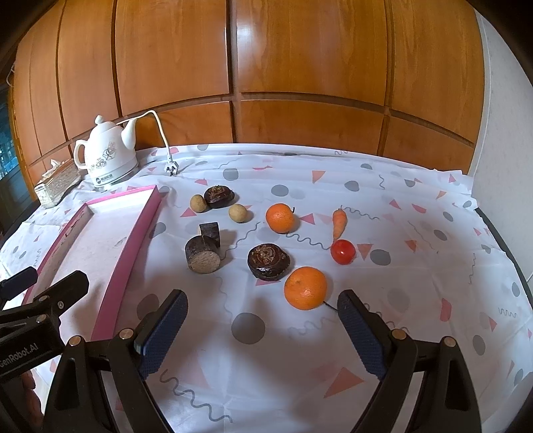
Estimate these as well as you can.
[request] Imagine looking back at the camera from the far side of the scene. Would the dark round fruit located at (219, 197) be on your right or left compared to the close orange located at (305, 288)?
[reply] right
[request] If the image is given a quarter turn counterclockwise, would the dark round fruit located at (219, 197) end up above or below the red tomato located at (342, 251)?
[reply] below
